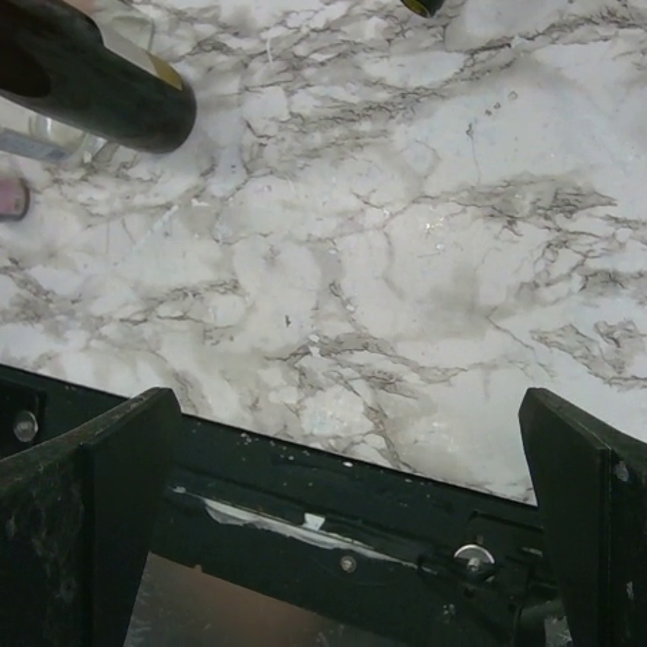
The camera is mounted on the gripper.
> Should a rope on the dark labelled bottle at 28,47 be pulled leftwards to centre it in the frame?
no
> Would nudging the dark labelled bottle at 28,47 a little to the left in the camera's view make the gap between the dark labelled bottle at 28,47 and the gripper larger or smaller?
larger
